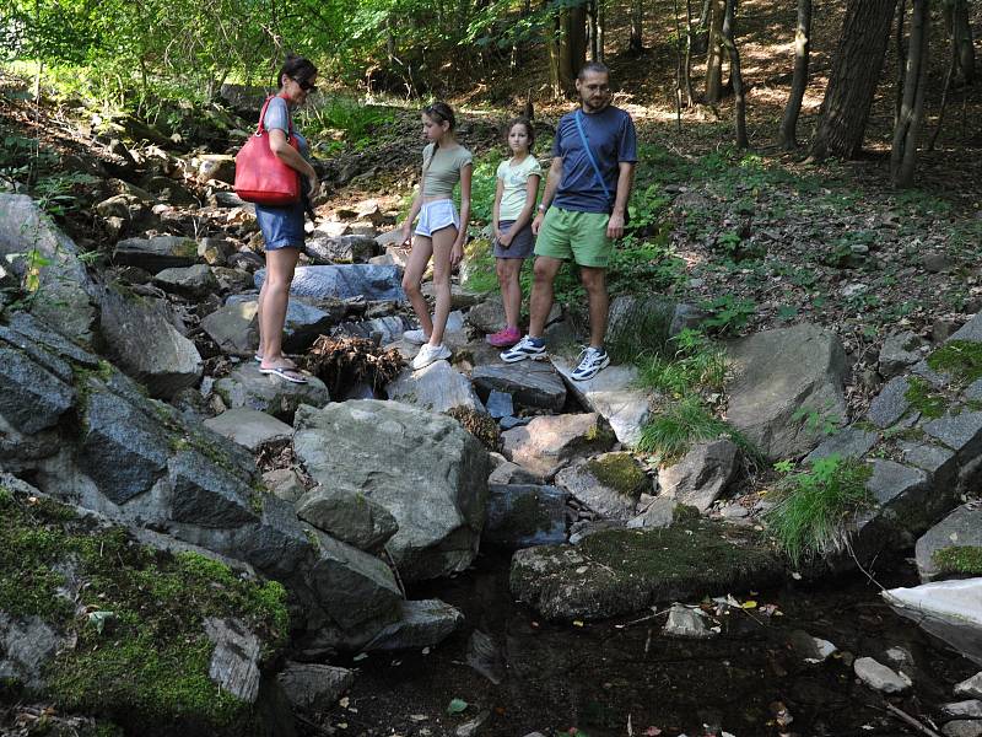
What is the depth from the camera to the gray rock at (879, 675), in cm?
360.0
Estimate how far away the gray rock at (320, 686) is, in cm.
341.2
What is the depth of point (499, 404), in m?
6.373
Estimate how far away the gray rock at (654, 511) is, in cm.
512.9
